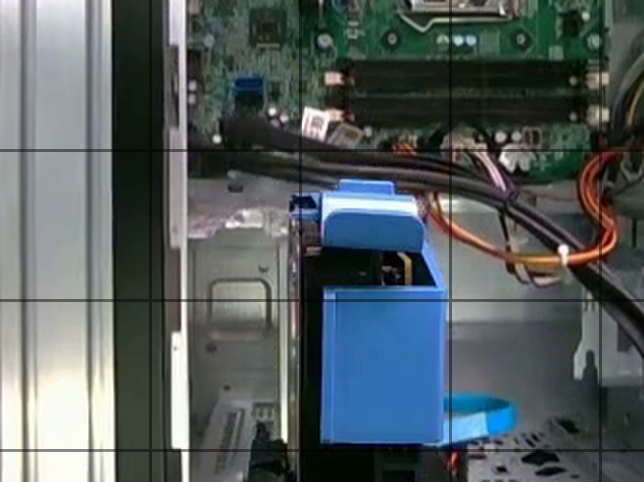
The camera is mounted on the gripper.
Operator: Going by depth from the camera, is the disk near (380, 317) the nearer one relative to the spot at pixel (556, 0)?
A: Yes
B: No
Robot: A
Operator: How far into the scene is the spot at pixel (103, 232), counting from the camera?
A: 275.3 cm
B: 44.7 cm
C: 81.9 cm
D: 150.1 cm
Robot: B
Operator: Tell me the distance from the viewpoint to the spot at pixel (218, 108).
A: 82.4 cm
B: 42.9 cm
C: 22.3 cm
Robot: B
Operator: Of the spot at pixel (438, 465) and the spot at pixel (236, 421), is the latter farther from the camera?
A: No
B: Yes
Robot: B
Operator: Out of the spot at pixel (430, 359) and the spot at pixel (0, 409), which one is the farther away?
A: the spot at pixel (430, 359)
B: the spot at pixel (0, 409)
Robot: B
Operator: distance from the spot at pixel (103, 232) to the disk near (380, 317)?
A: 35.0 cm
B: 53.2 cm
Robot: A
